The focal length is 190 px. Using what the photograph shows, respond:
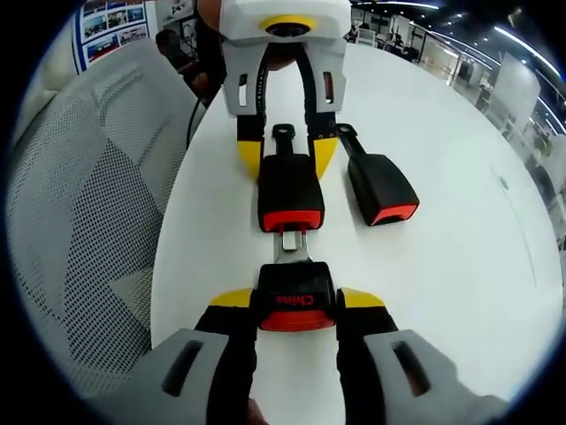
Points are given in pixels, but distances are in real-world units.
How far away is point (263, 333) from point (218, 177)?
158 millimetres

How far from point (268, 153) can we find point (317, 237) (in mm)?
116

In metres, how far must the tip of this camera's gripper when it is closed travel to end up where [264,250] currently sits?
0.04

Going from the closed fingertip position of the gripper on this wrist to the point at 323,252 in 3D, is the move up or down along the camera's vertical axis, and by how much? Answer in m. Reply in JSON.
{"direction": "up", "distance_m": 0.029}

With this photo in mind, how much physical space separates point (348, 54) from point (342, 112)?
0.69 m

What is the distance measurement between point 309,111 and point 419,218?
15.4cm

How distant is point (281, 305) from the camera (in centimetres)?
10.3

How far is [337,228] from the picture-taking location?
15.9cm

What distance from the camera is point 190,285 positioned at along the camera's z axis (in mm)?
129

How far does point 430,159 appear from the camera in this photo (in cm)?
22.4

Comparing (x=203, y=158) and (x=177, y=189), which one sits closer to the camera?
(x=177, y=189)

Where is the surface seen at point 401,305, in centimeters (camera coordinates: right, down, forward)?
(9.2, 7.6, 12.0)

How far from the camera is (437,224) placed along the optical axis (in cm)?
16.2

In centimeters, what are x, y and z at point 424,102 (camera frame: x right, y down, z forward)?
(39.4, -31.8, 37.1)

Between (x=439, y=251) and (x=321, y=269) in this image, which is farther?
(x=439, y=251)

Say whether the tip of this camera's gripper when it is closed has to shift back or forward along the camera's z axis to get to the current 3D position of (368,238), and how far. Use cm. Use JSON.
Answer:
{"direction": "forward", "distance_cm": 2.9}

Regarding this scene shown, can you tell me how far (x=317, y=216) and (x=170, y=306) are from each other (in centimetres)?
14.1

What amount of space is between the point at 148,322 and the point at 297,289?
0.471 feet

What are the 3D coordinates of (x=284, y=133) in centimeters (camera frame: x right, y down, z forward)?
(-0.5, -9.7, 21.9)

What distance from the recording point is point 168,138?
212mm

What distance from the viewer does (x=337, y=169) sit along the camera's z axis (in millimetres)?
199

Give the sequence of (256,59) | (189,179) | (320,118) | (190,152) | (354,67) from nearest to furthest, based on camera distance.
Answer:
(256,59) < (320,118) < (189,179) < (190,152) < (354,67)

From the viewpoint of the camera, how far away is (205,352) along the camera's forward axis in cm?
4.7

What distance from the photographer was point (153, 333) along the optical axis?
10.2 centimetres

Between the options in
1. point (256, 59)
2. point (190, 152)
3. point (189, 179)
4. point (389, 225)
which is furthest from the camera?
point (190, 152)

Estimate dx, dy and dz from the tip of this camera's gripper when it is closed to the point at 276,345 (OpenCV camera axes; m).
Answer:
(-0.013, 0.032, -0.018)

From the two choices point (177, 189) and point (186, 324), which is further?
point (177, 189)
